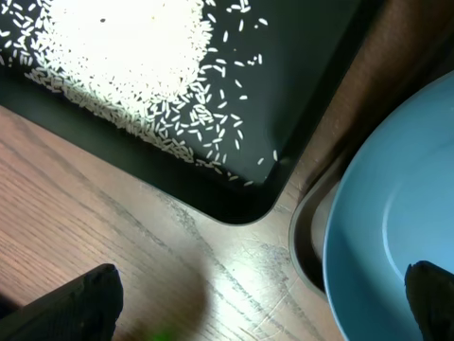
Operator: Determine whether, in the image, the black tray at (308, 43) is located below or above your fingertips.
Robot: above
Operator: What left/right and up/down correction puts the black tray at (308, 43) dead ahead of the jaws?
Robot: 29 millimeters right; 60 millimeters up
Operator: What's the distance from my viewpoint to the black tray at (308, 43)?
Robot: 184 millimeters
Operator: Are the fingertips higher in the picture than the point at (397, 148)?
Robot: no
